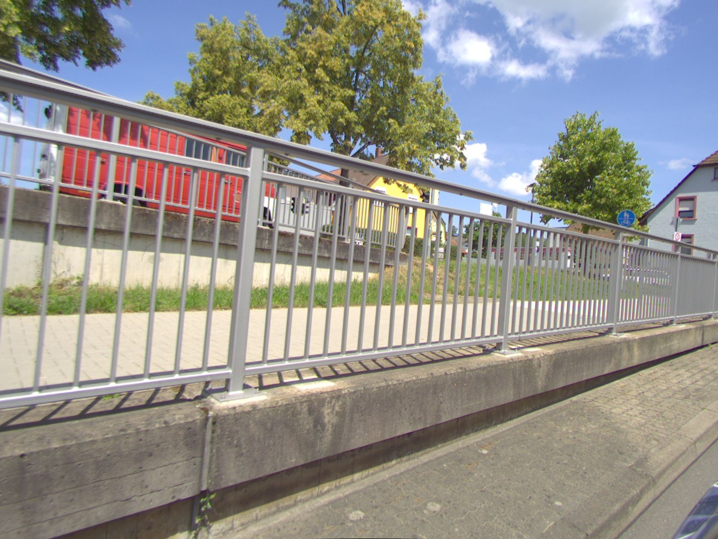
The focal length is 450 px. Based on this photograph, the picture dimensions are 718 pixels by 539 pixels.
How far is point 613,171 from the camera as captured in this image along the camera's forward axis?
824 inches

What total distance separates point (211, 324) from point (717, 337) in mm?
8581

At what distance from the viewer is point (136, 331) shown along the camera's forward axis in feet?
14.3

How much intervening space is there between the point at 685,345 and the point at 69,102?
802 cm

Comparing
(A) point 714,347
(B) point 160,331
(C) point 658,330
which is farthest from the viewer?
(A) point 714,347

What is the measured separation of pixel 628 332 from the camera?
17.7ft

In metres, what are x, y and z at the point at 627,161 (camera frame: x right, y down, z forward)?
(12.79, -4.93, 20.88)

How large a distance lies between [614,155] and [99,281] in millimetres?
22605

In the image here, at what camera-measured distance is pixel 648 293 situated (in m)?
6.10

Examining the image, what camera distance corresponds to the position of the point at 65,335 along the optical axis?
3.84m

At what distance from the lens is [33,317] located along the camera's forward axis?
4.50 metres

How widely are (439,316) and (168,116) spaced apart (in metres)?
5.15

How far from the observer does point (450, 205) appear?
3296 mm

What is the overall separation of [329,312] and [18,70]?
4857 millimetres

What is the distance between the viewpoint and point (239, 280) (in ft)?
23.6

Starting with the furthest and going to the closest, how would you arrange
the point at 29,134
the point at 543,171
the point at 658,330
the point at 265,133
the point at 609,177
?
the point at 543,171 → the point at 609,177 → the point at 658,330 → the point at 265,133 → the point at 29,134

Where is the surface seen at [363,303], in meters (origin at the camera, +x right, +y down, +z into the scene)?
(0.08, 0.55, 7.53)

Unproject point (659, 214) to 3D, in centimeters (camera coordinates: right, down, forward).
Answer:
(2377, -413, 3461)

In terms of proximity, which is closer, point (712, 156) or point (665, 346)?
point (665, 346)

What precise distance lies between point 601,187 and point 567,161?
217 cm

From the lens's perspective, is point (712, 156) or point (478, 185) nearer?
point (478, 185)

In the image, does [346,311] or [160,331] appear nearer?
[160,331]

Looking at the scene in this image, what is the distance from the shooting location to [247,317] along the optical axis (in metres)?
5.22
